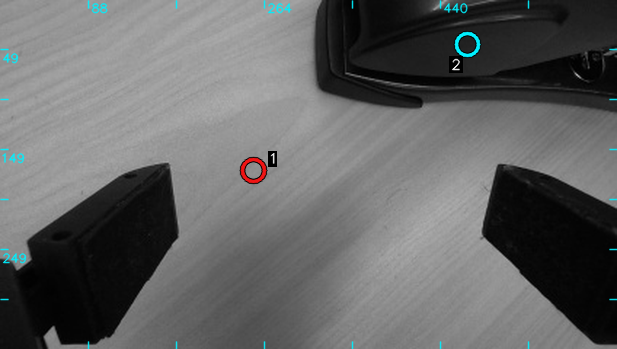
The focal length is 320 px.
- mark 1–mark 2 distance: 95 mm
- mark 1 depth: 134 mm
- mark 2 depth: 113 mm
